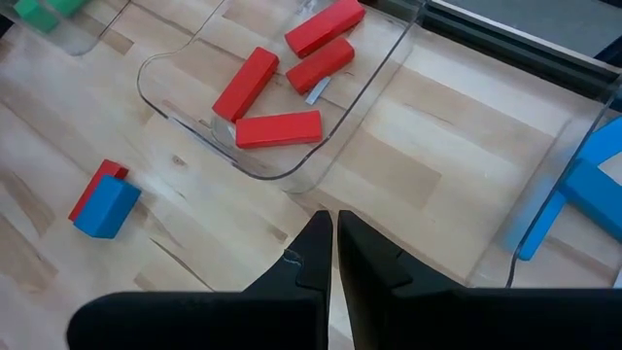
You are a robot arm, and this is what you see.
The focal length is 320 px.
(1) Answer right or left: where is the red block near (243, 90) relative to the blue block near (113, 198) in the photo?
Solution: right
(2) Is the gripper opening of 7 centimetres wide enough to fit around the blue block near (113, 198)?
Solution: Yes
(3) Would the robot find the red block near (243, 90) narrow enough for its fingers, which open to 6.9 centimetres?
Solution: Yes
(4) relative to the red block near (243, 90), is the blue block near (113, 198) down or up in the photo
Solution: down
